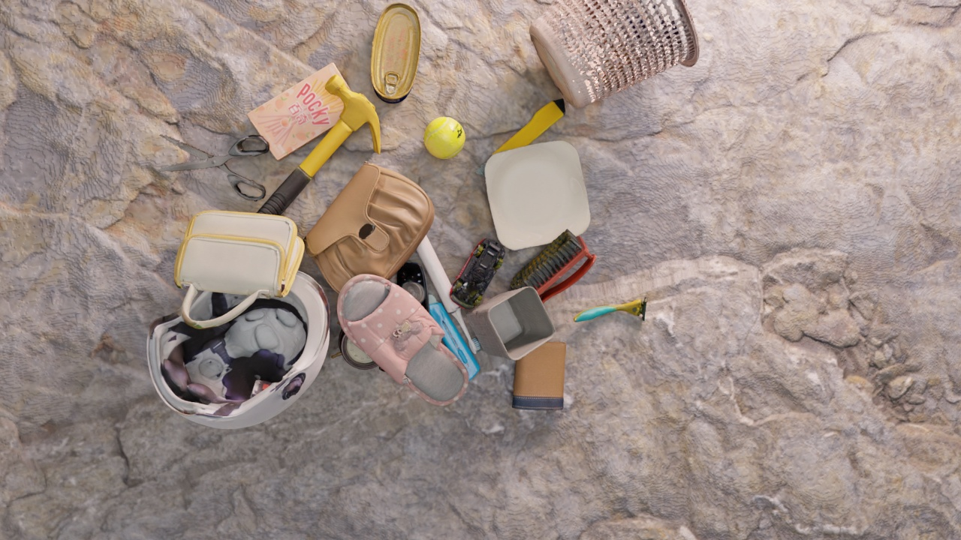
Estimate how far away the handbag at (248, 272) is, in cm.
97.8
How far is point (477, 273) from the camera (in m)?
1.092
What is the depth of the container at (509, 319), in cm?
108.7
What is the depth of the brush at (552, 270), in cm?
111.7
